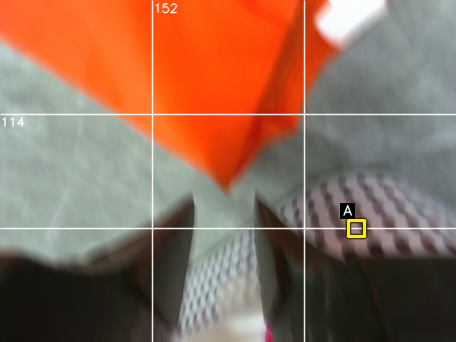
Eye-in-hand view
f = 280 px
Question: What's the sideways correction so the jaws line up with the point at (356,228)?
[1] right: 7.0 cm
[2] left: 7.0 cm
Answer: [1]

